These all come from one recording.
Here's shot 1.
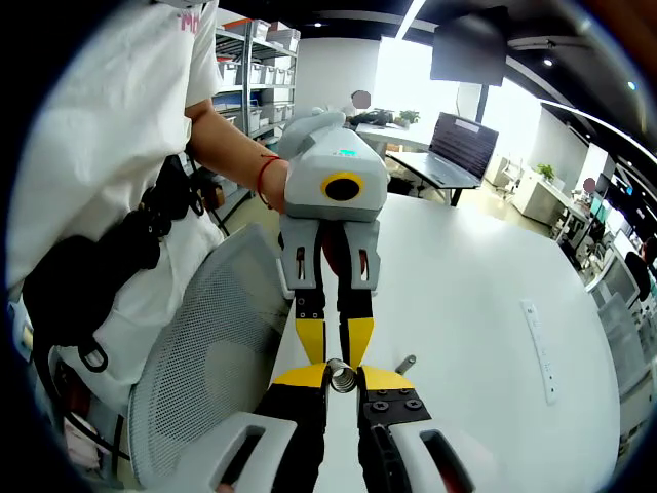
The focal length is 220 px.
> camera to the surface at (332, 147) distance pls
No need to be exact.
Around 0.13 m
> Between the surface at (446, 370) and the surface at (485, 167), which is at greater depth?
The surface at (485, 167)
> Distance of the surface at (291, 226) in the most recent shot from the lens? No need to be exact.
Around 0.17 m
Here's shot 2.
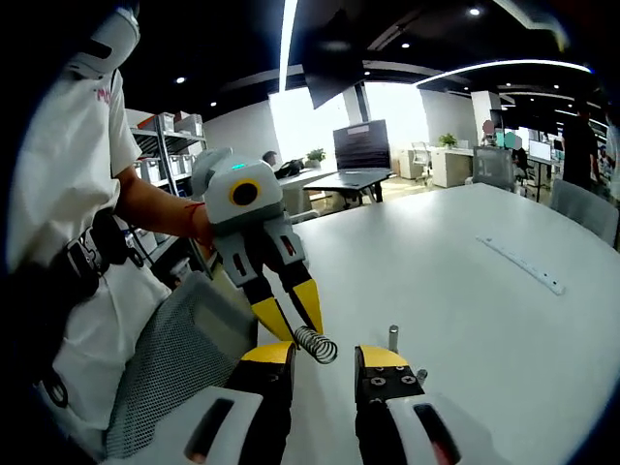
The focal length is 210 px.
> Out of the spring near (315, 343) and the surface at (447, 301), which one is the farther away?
The surface at (447, 301)
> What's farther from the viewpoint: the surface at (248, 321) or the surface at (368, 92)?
The surface at (368, 92)
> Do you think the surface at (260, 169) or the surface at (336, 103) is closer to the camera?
The surface at (260, 169)
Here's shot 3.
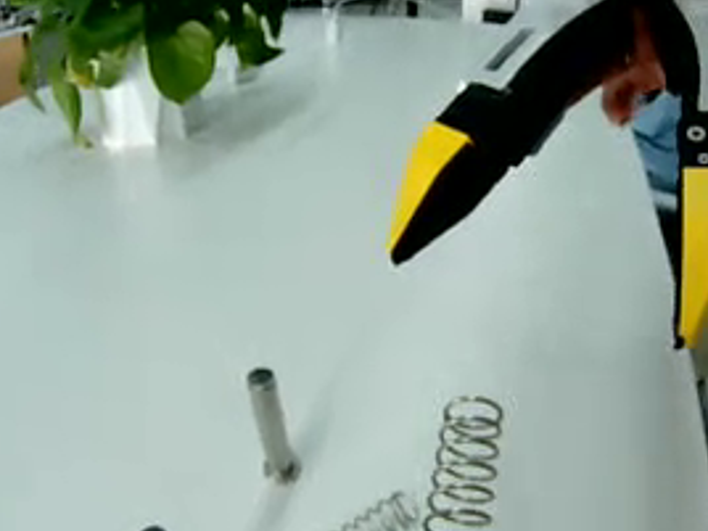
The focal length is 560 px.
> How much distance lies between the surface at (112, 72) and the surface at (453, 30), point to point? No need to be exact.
Around 1.08 m
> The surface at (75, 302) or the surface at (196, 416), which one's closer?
The surface at (196, 416)
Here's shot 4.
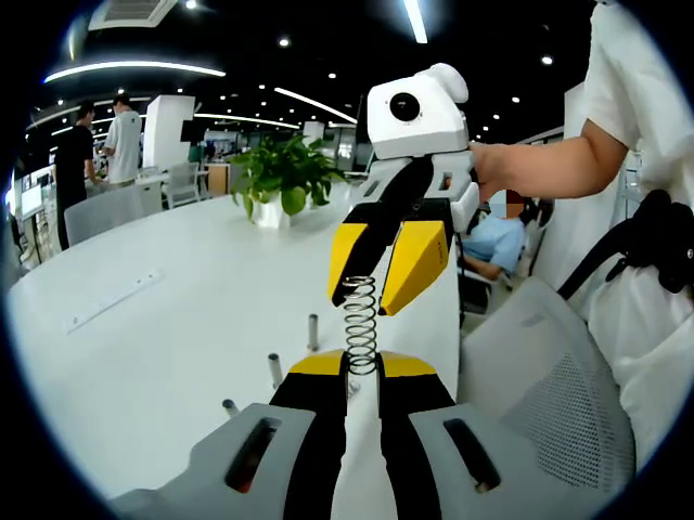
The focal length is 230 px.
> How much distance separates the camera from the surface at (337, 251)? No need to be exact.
Around 0.12 m
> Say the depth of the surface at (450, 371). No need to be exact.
Around 0.27 m
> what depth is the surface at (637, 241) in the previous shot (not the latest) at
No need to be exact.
Around 0.41 m
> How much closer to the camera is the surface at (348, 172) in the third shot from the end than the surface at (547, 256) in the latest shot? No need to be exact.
1.12 m
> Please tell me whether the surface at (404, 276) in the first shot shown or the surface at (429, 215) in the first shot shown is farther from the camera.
The surface at (429, 215) in the first shot shown
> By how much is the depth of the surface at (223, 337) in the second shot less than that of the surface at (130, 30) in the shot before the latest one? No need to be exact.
0.20 m
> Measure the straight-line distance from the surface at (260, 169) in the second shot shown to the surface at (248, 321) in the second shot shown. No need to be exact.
Around 0.30 m
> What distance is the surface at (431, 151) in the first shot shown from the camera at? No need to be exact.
Around 0.88 m
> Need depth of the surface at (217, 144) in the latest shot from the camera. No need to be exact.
Around 4.73 m
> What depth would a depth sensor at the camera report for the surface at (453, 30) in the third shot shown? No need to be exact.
Around 1.41 m
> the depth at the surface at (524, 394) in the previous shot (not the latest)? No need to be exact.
Around 0.28 m
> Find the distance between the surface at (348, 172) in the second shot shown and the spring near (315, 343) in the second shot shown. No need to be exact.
Around 1.01 m
